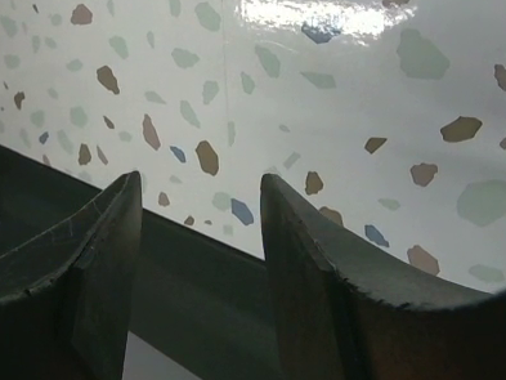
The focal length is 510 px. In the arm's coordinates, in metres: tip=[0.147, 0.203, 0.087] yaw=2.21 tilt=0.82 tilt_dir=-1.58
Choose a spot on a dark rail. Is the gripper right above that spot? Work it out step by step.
Dark rail: at (169, 260)
Spot straight below the gripper: (328, 110)
Gap right in the picture ≈ -0.093 m
Gap up in the picture ≈ -0.123 m
Picture right, in the arm's axes = (cos(yaw), sin(yaw)) = (cos(2.21), sin(2.21)) = (-0.597, 0.803)
Picture up, in the arm's axes = (-sin(yaw), cos(yaw)) = (-0.803, -0.597)
Move = gap right · picture right + gap up · picture up = -0.093 · (-0.597, 0.803) + (-0.123) · (-0.803, -0.597) = (0.154, -0.001) m
New position = tip + move = (0.147, 0.203) + (0.154, -0.001) = (0.301, 0.202) m
Length of the move = √(0.154² + (-0.001)²) = 0.154 m
Lined up (within 0.02 m)? 0.154 ≥ 0.02, so no
